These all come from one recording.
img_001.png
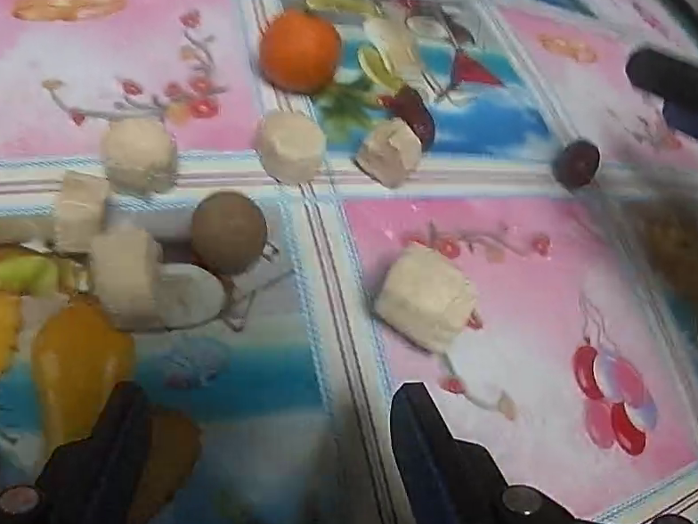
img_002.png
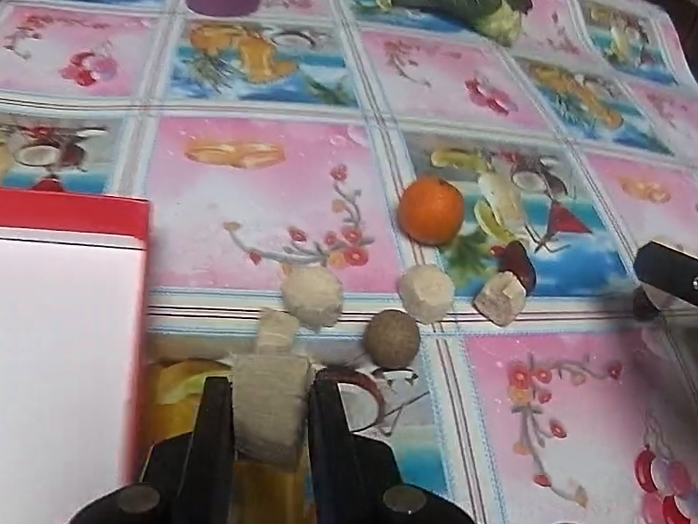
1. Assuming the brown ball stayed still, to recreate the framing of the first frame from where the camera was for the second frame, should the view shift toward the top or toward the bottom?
Toward the bottom.
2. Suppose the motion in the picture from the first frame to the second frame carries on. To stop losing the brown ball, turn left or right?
Right.
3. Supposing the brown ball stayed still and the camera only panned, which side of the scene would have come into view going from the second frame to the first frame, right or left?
Right.
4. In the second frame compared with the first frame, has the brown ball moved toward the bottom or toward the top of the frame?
Toward the bottom.
